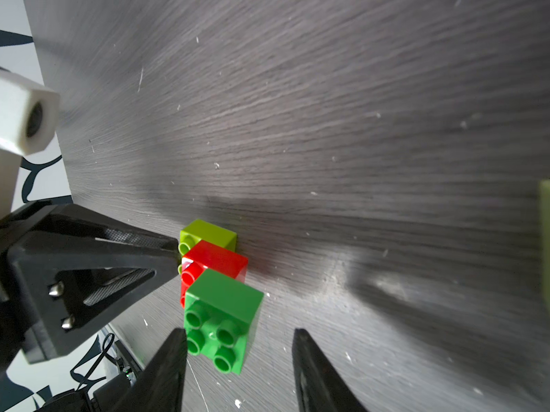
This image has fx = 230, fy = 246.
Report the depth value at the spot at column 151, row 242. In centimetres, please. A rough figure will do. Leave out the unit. 15
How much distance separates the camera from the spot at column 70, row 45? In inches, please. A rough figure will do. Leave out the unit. 11
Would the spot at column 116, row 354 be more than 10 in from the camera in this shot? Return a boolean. true
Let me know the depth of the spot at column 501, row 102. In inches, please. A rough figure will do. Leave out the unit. 3
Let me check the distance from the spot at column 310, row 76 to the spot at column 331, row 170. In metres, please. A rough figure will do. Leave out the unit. 0.04
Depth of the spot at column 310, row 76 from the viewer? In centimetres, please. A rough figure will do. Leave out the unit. 10
